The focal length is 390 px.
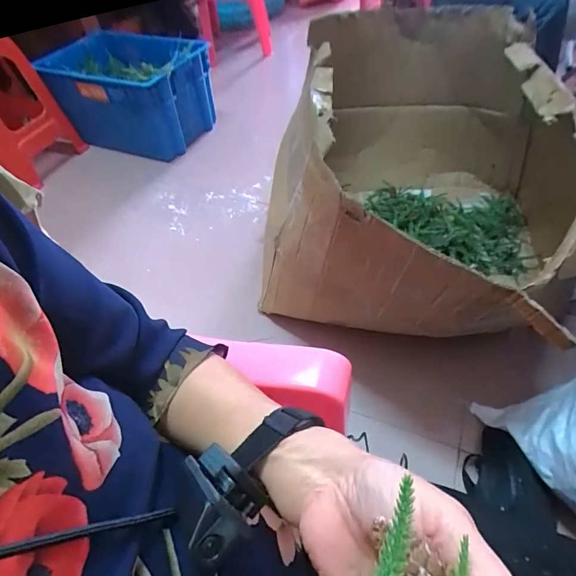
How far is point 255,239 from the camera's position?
1.25 m

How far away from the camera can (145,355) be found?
0.31 m

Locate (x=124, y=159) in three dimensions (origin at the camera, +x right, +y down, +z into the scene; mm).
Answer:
(-629, -496, 1517)

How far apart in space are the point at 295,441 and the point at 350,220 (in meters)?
0.42

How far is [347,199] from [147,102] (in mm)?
1043

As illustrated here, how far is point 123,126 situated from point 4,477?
4.859ft

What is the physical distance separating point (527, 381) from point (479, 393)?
123 mm

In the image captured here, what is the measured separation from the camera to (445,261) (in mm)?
517

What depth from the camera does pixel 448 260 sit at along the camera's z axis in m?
0.52

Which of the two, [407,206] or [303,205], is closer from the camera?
[303,205]

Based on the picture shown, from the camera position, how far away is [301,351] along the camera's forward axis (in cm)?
40.4

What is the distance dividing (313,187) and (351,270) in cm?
15.2

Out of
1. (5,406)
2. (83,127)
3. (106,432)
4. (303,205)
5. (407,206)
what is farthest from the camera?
(83,127)

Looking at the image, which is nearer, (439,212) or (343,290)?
(343,290)

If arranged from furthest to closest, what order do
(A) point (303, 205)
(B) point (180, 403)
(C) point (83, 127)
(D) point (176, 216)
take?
(C) point (83, 127)
(D) point (176, 216)
(A) point (303, 205)
(B) point (180, 403)

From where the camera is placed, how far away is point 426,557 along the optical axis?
150 mm

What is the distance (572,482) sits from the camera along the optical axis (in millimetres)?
643

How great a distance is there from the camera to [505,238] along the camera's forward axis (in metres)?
1.14

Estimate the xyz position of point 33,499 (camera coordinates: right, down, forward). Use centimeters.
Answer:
(-12.1, 10.0, 18.7)

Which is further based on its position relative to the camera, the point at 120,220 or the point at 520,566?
the point at 120,220

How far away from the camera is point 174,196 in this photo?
4.398 ft

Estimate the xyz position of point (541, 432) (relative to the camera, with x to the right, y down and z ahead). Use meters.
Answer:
(0.452, 0.257, 0.702)

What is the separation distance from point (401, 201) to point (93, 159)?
1.17 meters
